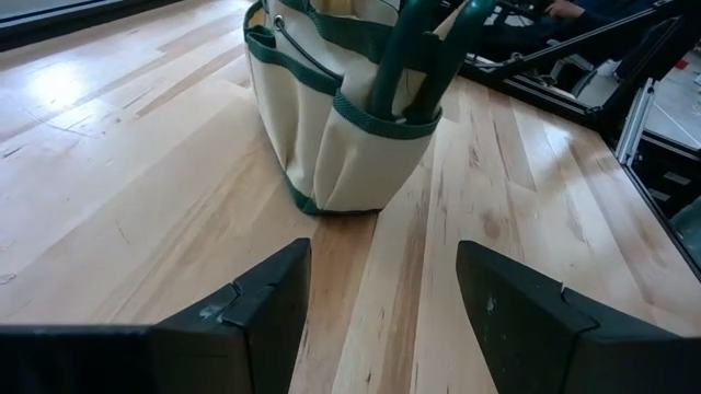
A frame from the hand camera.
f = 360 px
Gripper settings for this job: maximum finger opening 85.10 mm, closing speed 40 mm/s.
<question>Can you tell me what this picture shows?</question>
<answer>A cream and green fabric bag holding items with green handles stands on a light wooden surface, with two black gripper fingers in the foreground.</answer>
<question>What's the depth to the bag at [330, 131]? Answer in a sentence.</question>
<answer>Looking through the camera, the bag at [330, 131] is about 22.3 centimeters away.</answer>
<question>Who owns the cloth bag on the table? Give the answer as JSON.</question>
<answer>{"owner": null, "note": "can't tell from the photo"}</answer>
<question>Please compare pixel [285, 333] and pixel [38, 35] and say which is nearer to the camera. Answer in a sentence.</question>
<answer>In this photo, of pixel [285, 333] and pixel [38, 35], the one closer to the camera is pixel [285, 333].</answer>
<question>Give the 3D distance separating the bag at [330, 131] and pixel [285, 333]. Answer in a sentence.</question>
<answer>The distance from the bag at [330, 131] to pixel [285, 333] is 16.1 centimeters.</answer>
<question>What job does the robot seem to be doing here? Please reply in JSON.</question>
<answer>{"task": "apparently reaching toward a fabric tool bag on a wooden table, perhaps to handle it or something in it"}</answer>
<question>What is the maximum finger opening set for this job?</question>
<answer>The maximum finger opening is set to 85.10 mm.</answer>
